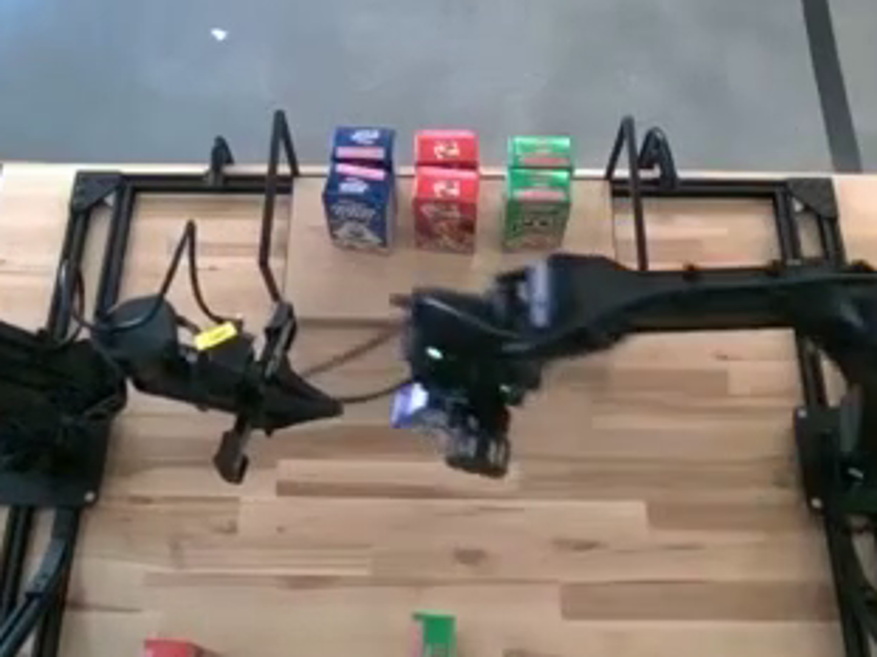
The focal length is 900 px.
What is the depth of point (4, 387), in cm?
88.1
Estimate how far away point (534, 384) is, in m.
0.79
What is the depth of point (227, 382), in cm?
82.6
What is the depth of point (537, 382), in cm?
79.3
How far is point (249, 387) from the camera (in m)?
0.89
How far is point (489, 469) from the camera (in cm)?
79.9
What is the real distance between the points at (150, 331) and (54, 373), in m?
0.10
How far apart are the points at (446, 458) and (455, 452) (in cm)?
0.9
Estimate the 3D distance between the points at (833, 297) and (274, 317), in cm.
51.2
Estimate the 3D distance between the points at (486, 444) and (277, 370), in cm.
21.9
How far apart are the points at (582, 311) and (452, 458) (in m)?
0.20
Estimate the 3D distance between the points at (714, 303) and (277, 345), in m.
0.44
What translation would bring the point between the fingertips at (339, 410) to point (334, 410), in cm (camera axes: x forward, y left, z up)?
-0.6, 0.5, 0.1
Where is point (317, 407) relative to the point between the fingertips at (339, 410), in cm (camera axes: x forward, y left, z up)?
-0.8, 2.1, 0.4
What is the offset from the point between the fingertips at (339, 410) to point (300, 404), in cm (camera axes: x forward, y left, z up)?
-1.0, 3.7, 0.6
